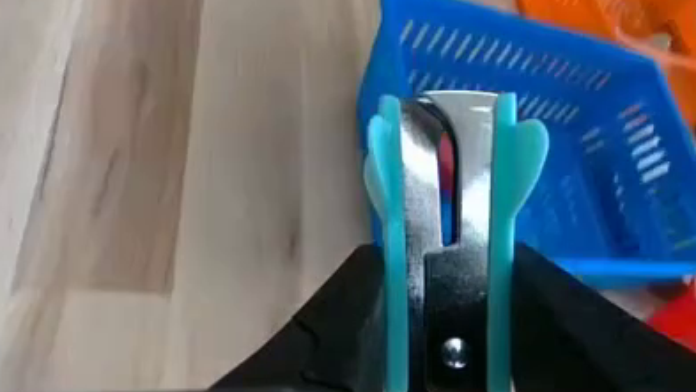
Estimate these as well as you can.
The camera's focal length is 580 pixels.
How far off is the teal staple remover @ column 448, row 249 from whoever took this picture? Approximately 92 mm.
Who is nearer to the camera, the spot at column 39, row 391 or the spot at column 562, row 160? The spot at column 39, row 391.
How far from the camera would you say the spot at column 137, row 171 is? Approximately 202 mm.
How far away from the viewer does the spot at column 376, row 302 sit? Approximately 82 mm.
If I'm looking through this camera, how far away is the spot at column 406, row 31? Approximately 226 mm.
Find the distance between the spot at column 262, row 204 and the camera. Approximately 215 mm.
